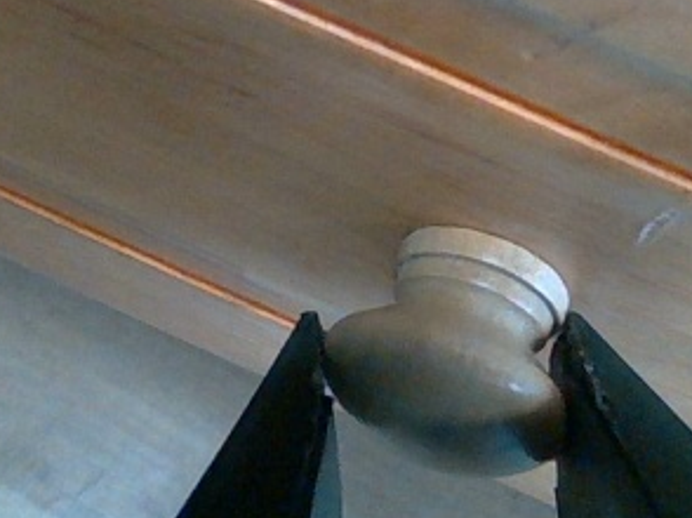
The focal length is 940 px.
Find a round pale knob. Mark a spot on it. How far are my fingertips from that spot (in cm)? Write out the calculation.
Where the fingertips would meet: at (420, 335), depth ≈ 10.0 cm
Round pale knob: at (436, 366), depth ≈ 8.2 cm
Ahead = object depth - fingertip depth = 8.2 - 10.0 = -1.8 cm
Right of the fingertips ≈ 0.0 cm
Down from the fingertips ≈ -0.1 cm
Total distance = sqrt(ahead^2 + right^2 + down^2) = sqrt((-1.8)^2 + 0.0^2 + (-0.1)^2) = 1.8 cm
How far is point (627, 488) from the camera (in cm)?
7.3
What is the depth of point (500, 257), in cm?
9.1
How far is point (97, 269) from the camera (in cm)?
15.7
